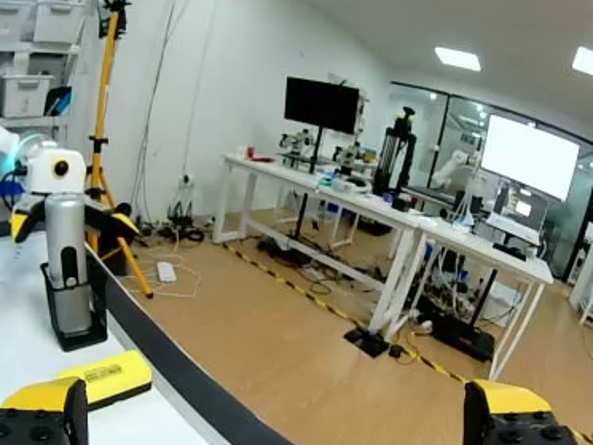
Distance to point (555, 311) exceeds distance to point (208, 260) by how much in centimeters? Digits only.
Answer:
44
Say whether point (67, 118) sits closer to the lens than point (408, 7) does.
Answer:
yes
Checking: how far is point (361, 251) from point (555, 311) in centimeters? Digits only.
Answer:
243
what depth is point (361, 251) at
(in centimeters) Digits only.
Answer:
340
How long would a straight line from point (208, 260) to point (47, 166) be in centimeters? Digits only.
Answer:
211
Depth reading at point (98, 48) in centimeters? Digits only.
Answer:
189
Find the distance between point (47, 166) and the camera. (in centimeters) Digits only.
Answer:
36
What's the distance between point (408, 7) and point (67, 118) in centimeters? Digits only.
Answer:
334
